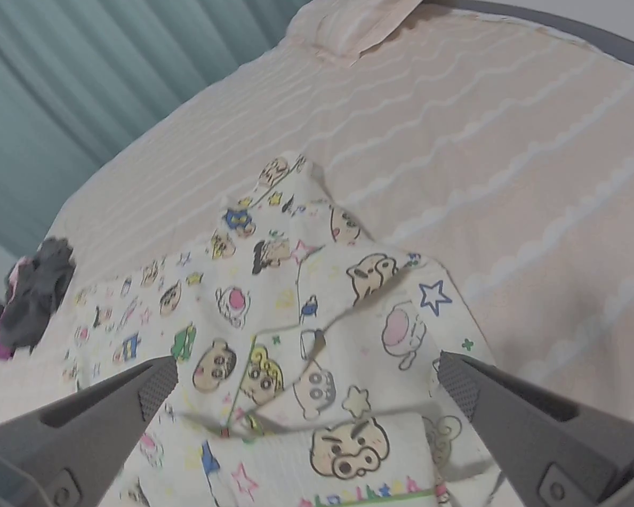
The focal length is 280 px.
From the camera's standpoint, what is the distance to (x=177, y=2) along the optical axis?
0.921m

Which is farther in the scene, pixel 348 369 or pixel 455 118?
pixel 455 118

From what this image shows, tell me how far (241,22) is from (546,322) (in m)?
1.624

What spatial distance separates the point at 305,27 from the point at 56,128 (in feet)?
5.221

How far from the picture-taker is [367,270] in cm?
21.2

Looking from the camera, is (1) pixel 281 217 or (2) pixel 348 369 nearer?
(2) pixel 348 369

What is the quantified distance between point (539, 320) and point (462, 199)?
0.418 ft

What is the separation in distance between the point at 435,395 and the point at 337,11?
0.788m

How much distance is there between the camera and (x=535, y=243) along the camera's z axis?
19.5cm

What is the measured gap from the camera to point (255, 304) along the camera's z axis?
10.87 inches

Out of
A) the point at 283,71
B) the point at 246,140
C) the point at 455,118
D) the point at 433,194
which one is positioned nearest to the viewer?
the point at 433,194

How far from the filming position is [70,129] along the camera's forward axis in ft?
3.861

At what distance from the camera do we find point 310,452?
0.158 meters

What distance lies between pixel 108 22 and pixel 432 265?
174.0 centimetres

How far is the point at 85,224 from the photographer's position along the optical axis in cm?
74.2

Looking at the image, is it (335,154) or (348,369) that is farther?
(335,154)

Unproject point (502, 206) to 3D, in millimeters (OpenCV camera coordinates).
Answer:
(170, -40, 224)

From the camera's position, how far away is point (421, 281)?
212mm

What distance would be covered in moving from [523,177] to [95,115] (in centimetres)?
190.4

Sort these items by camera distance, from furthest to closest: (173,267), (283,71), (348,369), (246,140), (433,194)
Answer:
(283,71) → (246,140) → (173,267) → (433,194) → (348,369)

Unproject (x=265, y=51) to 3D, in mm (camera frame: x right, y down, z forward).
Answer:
(-267, -1079, 1236)

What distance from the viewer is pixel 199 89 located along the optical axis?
1.282m

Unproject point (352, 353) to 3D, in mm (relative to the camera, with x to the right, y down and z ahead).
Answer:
(26, 74, 200)
